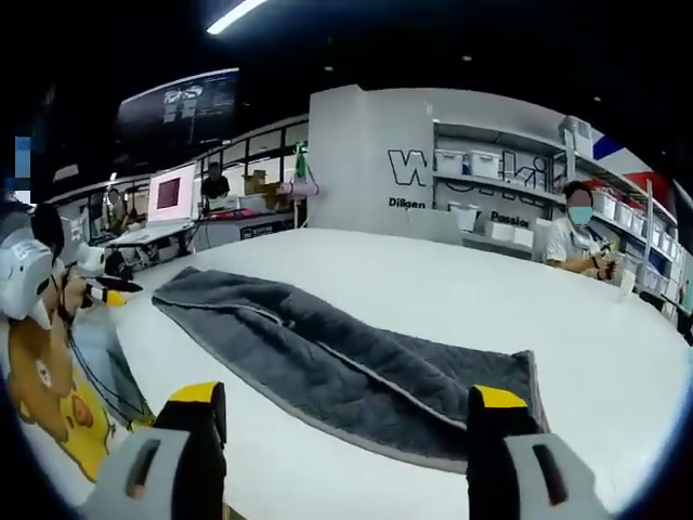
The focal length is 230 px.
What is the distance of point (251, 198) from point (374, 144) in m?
1.736

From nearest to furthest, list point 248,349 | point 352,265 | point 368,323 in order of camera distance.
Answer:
point 248,349 < point 368,323 < point 352,265

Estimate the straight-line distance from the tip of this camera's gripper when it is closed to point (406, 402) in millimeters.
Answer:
100

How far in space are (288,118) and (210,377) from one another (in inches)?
174.23

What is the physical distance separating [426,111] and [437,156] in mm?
926

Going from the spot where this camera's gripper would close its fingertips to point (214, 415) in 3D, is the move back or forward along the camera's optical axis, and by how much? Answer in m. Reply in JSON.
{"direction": "back", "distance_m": 0.057}

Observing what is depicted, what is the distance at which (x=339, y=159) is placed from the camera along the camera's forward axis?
2681mm

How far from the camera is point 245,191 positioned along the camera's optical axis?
2779 millimetres

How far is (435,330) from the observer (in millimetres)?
349

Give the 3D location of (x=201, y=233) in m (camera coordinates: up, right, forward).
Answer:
(0.565, -1.814, 2.381)

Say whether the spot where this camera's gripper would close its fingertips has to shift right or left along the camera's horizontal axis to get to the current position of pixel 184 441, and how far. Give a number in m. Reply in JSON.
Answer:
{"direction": "left", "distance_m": 0.069}

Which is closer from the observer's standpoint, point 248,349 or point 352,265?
point 248,349

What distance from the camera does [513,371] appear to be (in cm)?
20.9

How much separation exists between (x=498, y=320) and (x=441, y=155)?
6.658 feet

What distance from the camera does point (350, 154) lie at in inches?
102.75

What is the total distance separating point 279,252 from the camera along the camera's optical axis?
0.803 m

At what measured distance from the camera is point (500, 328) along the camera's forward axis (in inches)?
13.52

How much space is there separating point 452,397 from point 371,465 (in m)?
0.094

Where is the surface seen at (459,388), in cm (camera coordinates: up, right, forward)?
(-10.6, 10.8, 18.3)

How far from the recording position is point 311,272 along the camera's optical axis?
0.606 meters

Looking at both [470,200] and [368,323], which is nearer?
[368,323]

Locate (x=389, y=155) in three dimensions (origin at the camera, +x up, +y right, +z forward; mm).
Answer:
(1540, 515, 2518)

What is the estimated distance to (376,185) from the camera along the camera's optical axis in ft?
8.907

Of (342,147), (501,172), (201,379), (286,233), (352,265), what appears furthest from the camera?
(342,147)

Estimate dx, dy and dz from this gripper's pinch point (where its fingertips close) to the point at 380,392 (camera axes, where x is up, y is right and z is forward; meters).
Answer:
(-0.058, 0.021, 0.077)

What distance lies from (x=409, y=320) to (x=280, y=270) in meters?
0.391
